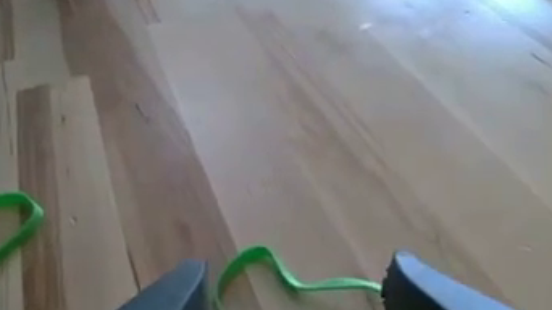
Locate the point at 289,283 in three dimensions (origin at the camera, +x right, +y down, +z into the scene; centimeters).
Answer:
(0.5, 5.0, 20.3)

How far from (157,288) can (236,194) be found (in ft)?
0.517

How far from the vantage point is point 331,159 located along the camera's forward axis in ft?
0.850

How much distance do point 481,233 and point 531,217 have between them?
25mm

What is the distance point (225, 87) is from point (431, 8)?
0.163m

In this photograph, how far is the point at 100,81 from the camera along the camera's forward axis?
1.038 ft

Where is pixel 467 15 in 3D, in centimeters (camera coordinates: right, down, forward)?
(12.7, -9.3, 36.2)

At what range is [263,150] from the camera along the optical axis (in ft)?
0.868

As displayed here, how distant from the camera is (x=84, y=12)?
387 millimetres

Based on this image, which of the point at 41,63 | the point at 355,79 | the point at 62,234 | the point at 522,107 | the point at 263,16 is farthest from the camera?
the point at 263,16

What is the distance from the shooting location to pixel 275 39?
1.140 ft

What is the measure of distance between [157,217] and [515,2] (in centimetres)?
29.1

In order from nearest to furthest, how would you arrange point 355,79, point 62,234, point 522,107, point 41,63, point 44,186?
1. point 62,234
2. point 44,186
3. point 522,107
4. point 355,79
5. point 41,63

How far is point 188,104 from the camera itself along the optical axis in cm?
29.6

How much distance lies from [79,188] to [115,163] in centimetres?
2.2

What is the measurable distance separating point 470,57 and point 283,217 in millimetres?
170

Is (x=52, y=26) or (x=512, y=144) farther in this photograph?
(x=52, y=26)

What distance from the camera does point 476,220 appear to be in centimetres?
22.7

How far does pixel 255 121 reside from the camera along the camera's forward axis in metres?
0.283

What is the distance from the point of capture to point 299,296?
0.655ft

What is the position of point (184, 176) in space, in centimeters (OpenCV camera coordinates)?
(-4.4, 1.1, 25.2)

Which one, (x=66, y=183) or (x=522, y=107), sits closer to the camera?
(x=66, y=183)

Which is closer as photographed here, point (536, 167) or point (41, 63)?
point (536, 167)
